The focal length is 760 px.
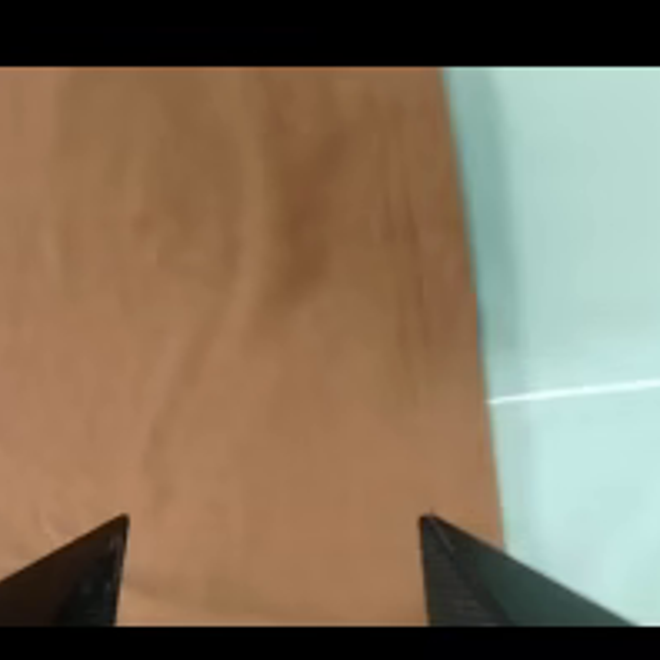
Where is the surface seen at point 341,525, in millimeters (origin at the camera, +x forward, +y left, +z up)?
(257, -4, -66)

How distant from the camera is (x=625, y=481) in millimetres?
208

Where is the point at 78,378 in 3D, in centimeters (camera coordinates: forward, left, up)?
(29.8, 10.0, -1.9)

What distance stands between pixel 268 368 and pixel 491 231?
0.286ft

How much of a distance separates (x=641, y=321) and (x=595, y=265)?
0.018m

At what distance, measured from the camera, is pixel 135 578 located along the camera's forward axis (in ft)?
1.025

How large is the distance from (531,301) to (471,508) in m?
0.067

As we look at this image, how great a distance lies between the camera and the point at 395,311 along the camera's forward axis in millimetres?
227

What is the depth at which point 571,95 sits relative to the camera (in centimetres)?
19.1

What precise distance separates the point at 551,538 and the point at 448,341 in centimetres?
6.5

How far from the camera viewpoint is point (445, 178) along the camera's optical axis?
8.30 inches

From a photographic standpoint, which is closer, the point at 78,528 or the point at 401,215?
the point at 401,215

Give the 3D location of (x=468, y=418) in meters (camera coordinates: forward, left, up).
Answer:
(0.225, -0.040, -0.026)

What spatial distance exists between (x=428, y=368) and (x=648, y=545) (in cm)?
7.5

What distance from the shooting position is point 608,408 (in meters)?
0.205

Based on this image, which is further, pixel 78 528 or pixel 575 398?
pixel 78 528

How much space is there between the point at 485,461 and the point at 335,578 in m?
0.076

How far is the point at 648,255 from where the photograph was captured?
0.191 m

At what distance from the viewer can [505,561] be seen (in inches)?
6.42

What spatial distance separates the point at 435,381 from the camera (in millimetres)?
227

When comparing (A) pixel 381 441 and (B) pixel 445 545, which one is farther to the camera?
(A) pixel 381 441
